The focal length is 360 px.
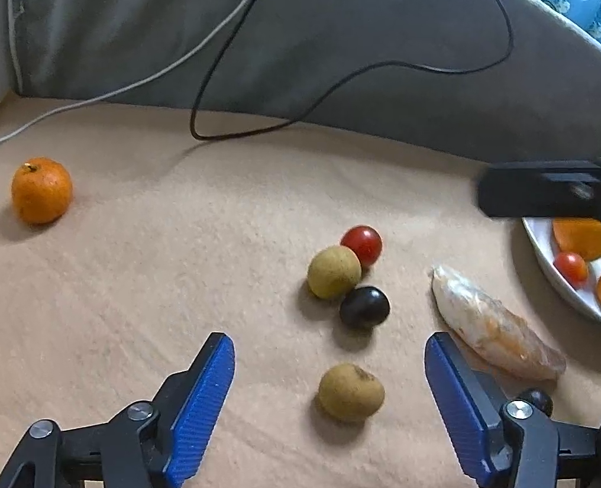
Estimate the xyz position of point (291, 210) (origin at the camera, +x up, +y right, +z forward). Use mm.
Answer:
(21, -6, 231)

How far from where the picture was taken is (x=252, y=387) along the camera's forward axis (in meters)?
0.15

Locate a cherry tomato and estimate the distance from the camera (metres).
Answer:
(361, 246), 0.199 metres

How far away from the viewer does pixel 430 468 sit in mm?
134

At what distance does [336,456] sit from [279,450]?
2.4 cm

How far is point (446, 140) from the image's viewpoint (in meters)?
0.34

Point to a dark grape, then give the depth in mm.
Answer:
(364, 307), 171 mm

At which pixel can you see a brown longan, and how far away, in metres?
(351, 393), 0.137 metres

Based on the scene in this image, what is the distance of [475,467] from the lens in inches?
2.48

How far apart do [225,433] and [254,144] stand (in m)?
0.21

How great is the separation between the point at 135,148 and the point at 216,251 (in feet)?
0.37

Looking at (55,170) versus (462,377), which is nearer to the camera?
(462,377)

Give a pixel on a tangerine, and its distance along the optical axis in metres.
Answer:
(42,190), 0.165 metres

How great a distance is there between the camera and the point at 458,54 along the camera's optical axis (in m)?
0.27

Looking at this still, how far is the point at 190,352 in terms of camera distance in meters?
0.15

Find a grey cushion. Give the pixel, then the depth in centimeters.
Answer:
(278, 17), 24.5 centimeters

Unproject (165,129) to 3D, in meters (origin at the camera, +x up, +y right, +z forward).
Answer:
(0.089, -0.107, 0.263)

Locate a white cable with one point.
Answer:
[136, 84]

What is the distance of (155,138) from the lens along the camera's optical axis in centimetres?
25.2

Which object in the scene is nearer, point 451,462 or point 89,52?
point 451,462

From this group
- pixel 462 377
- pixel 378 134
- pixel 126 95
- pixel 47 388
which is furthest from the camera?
pixel 378 134

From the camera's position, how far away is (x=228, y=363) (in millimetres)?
111

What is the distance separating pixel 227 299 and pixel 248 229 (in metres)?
0.05
